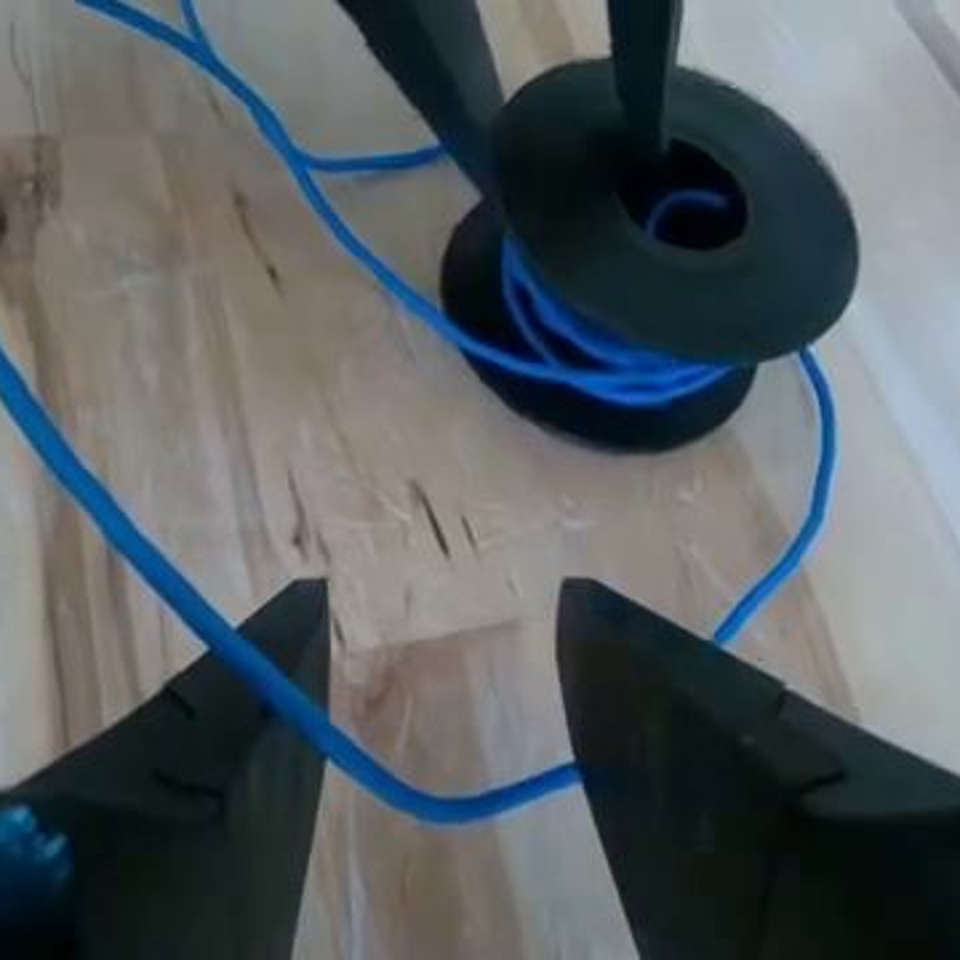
What planar move lines the claw up with the black spool at 654,254, no forward motion? I need it in mm.
Answer:
Right: 32 millimetres, then up: 41 millimetres.
Ignoring left-right and up-down, how far ahead of the fingers along the gripper's axis is the black spool at 654,254? I need it in mm.
Answer:
37 millimetres.
